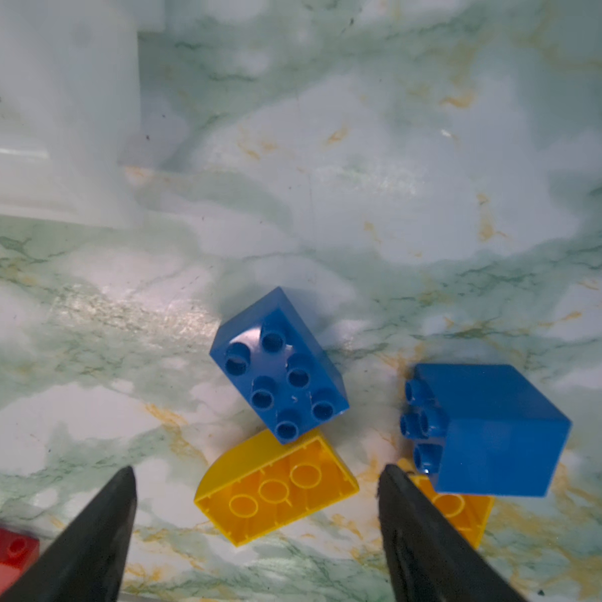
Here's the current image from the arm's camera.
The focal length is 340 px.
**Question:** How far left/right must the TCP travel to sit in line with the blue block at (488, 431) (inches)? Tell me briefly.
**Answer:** 3 inches to the right.

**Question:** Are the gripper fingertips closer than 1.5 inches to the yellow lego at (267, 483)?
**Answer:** No.

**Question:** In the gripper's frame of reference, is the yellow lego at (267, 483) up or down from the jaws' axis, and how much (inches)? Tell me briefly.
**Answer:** You'd move 2 inches down.

